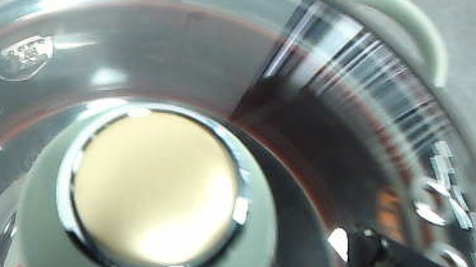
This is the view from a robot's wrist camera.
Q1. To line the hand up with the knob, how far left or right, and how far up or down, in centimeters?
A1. left: 0.5 cm / up: 0.1 cm

